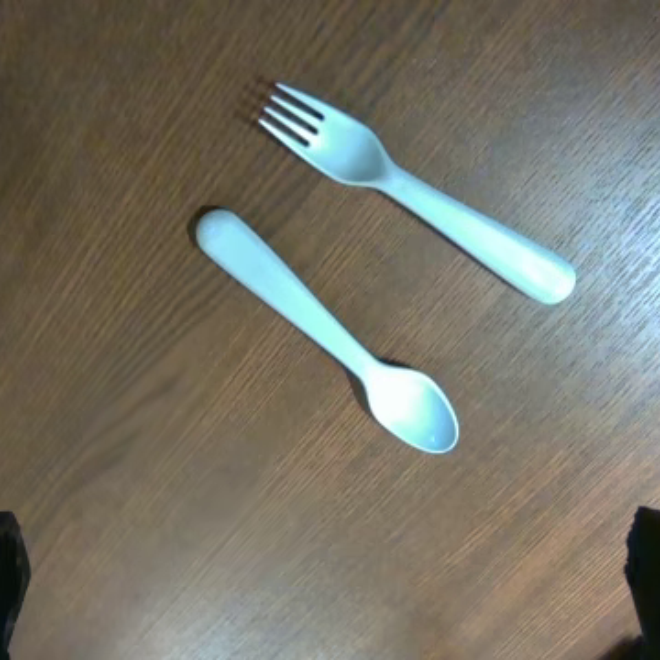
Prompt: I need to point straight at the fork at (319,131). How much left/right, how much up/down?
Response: right 0.2 cm, up 4.3 cm

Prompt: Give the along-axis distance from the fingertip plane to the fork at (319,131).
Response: 19.0 cm

